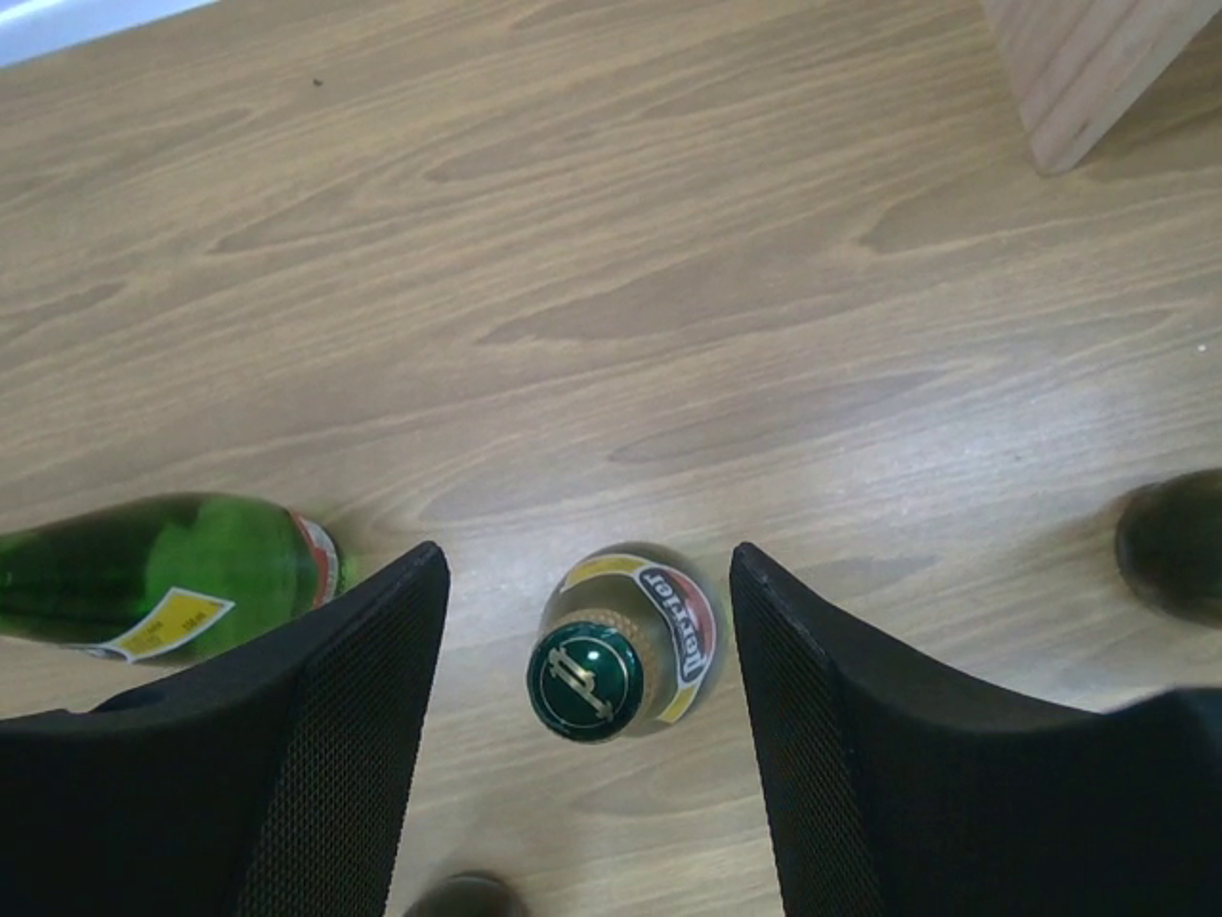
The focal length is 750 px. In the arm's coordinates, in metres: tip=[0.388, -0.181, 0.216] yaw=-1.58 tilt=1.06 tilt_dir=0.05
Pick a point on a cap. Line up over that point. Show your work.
Cap: pixel (587, 673)
Going straight down, the gripper lands at: (614, 575)
Error right in the image: about -0.001 m
Error up in the image: about -0.022 m
Image right, in the arm's axes = (cos(yaw), sin(yaw)) = (cos(-1.58), sin(-1.58)) = (-0.009, -1.000)
Image up, in the arm's axes = (-sin(yaw), cos(yaw)) = (1.000, -0.009)
Move = error right * image right + error up * image up = -0.001 * (-0.009, -1.000) + (-0.022) * (1.000, -0.009) = (-0.022, 0.001) m
New position = tip + move = (0.388, -0.181) + (-0.022, 0.001) = (0.366, -0.180) m
Distance to move = sqrt((-0.022)^2 + 0.001^2) = 0.022 m
Lined up before moving (within 0.02 m)? 0.022 >= 0.02, so no
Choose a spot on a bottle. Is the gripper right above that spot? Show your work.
Bottle: pixel (180, 577)
Going straight down, the gripper lands at: (614, 575)
Error right in the image: about -0.148 m
Error up in the image: about 0.001 m
Image right, in the arm's axes = (cos(yaw), sin(yaw)) = (cos(-1.58), sin(-1.58)) = (-0.009, -1.000)
Image up, in the arm's axes = (-sin(yaw), cos(yaw)) = (1.000, -0.009)
Move = error right * image right + error up * image up = -0.148 * (-0.009, -1.000) + 0.001 * (1.000, -0.009) = (0.002, 0.148) m
New position = tip + move = (0.388, -0.181) + (0.002, 0.148) = (0.390, -0.033) m
Distance to move = sqrt(0.002^2 + 0.148^2) = 0.148 m
Lined up (within 0.02 m)? 0.148 >= 0.02, so no
